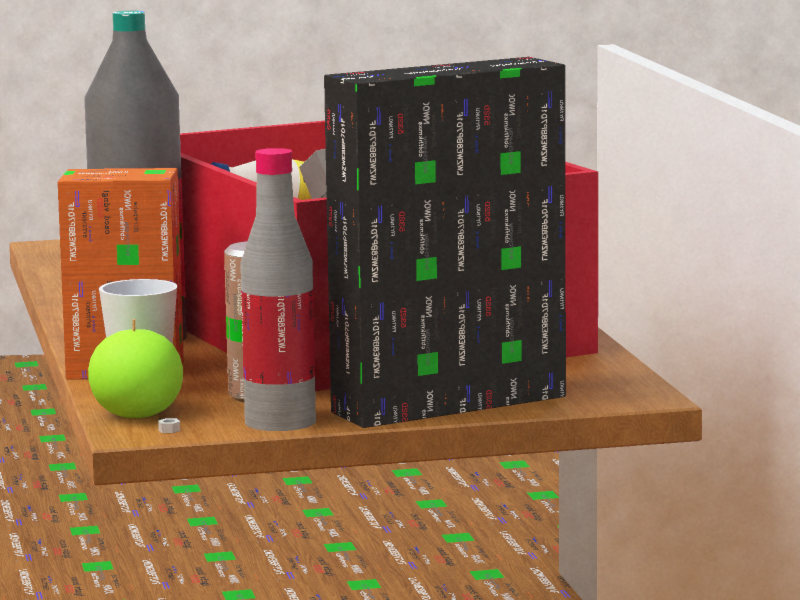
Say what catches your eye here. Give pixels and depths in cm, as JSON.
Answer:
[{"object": "nut", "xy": [169, 425], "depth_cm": 231.5}]

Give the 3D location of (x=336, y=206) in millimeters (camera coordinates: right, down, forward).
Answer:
(-53, -78, 2318)

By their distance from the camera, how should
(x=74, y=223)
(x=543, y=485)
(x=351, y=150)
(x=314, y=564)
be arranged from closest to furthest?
(x=351, y=150), (x=74, y=223), (x=314, y=564), (x=543, y=485)

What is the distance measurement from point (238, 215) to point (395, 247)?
265mm

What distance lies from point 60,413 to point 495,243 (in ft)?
8.79

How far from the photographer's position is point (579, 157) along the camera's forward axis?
5.32 metres

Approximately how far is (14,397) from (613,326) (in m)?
2.06

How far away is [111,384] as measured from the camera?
233.1 cm

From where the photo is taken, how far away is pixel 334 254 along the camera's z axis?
233.2cm

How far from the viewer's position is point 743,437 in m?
2.79

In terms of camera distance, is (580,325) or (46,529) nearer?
(580,325)

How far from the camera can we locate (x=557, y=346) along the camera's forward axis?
94.47 inches

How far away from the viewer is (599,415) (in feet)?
7.73

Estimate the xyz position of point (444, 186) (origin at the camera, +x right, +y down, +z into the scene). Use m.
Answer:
(0.037, -0.094, 2.316)

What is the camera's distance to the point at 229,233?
255.0 centimetres

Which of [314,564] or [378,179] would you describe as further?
[314,564]

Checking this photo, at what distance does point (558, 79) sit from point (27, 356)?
3131mm

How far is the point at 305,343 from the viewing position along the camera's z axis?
2314mm
